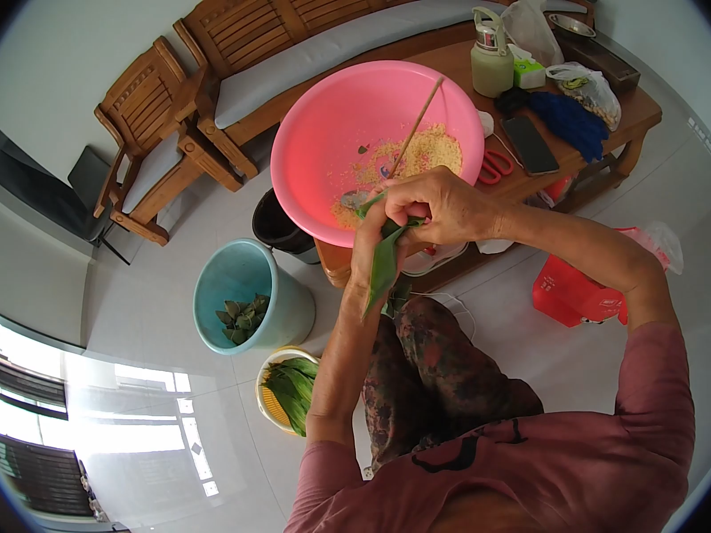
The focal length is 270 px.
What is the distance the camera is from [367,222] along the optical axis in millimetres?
279

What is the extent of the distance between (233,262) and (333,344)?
0.692 metres

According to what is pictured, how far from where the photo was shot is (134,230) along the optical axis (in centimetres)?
122.5

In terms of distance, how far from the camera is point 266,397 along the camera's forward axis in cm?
82.0

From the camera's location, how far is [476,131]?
1.139ft

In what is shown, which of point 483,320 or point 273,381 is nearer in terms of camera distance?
point 483,320

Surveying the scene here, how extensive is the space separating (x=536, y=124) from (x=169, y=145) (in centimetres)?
160.0

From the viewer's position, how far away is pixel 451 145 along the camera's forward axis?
0.421 m

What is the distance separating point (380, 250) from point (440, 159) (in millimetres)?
274

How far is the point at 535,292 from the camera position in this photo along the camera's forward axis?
669 millimetres

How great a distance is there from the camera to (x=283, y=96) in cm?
98.9

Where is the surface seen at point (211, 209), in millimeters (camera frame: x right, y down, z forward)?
(-852, -327, 1429)

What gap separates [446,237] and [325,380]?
218 mm

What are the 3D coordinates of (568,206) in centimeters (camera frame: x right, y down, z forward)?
(73.2, -19.8, 71.5)

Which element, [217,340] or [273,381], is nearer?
[217,340]

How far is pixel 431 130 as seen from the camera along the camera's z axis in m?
0.466

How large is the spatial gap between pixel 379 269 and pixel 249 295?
799 mm

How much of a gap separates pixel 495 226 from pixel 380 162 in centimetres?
32.7

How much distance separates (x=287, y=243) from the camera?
809 mm

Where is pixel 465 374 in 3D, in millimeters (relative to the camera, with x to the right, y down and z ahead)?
(178, 178, 399)
